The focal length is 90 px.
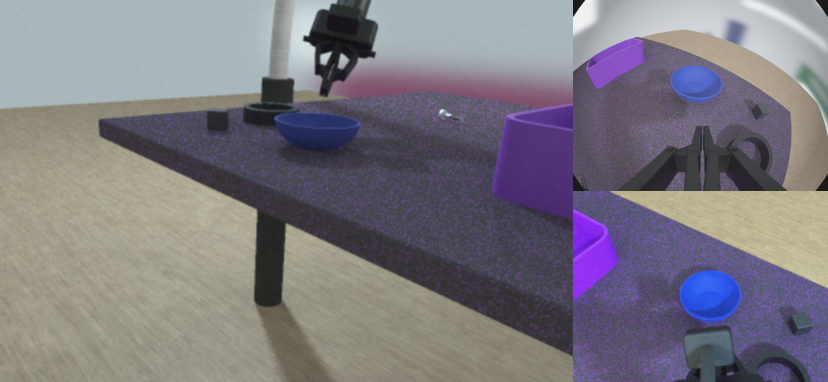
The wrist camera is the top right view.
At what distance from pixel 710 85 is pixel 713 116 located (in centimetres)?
8.4

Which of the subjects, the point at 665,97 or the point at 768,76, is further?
the point at 768,76

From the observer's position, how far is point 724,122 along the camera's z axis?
0.590ft

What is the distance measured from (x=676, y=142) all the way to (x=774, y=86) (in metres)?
2.35

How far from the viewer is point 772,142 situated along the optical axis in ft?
0.50

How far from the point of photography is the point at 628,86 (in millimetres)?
203

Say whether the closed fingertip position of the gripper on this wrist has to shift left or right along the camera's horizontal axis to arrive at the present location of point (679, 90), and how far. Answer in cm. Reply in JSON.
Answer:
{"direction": "left", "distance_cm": 5.0}

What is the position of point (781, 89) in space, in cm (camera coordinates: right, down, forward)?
(197.8, -15.3, 168.3)

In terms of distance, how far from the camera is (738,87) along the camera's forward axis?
0.870 feet

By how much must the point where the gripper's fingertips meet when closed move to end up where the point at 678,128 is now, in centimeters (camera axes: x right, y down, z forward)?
(-4.1, 1.6, 5.8)

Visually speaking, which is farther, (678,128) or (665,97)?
(665,97)

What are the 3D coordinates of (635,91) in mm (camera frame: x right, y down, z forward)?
(-168, -11, 197)

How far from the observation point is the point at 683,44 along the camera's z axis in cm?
245.9

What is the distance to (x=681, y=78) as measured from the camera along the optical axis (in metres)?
0.23

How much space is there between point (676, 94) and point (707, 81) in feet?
0.29

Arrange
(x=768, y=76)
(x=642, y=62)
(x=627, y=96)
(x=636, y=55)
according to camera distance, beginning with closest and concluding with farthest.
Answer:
(x=627, y=96), (x=636, y=55), (x=642, y=62), (x=768, y=76)

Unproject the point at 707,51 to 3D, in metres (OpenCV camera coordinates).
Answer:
(0.174, -1.130, 2.229)

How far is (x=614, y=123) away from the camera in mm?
130

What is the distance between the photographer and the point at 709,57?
2.02m

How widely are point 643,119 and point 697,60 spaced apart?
0.28 meters

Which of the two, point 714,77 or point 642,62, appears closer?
point 714,77

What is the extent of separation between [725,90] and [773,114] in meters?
0.17

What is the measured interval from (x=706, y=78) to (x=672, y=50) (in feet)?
0.90

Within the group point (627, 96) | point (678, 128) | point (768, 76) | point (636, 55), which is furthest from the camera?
point (768, 76)

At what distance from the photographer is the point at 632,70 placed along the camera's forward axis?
252 mm

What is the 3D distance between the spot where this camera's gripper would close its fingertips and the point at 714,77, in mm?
164
